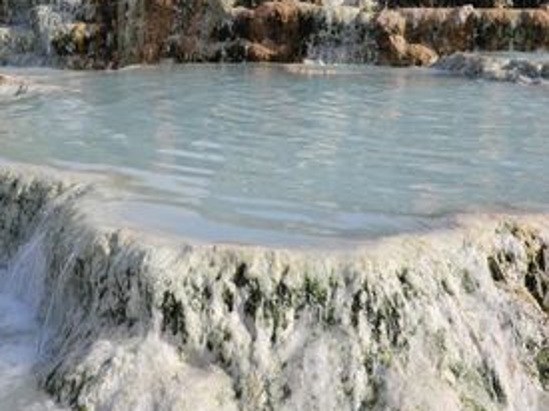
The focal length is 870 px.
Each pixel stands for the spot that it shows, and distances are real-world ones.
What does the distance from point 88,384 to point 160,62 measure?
384 inches

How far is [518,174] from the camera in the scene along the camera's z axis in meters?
4.72

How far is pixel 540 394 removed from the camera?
334 centimetres

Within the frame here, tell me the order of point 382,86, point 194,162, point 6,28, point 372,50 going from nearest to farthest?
point 194,162, point 382,86, point 372,50, point 6,28

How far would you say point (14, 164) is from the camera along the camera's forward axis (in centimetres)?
472

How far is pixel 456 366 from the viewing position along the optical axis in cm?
315

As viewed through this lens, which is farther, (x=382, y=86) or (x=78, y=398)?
(x=382, y=86)

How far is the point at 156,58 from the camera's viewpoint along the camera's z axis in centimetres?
1257

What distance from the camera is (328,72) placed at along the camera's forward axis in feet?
33.4

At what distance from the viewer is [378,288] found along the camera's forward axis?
10.3 ft

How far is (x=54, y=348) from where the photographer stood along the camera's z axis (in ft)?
11.0

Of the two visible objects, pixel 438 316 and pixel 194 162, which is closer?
pixel 438 316

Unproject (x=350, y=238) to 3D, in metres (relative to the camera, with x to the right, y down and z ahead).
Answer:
(0.29, 0.12, 3.45)

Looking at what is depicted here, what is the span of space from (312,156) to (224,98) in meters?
2.89

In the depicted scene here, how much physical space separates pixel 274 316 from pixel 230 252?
0.28 m

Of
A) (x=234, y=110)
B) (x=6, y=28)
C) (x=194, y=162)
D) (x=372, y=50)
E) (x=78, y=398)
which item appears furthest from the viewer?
(x=6, y=28)

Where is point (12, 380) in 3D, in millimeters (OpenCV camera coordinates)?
(-975, 653, 3218)

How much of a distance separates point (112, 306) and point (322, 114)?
392 cm

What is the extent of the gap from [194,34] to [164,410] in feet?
32.9

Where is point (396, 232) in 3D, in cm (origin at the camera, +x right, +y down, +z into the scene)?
(47, 10, 353)

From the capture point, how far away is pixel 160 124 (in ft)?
20.7

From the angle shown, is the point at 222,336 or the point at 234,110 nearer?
the point at 222,336

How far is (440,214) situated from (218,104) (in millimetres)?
3912
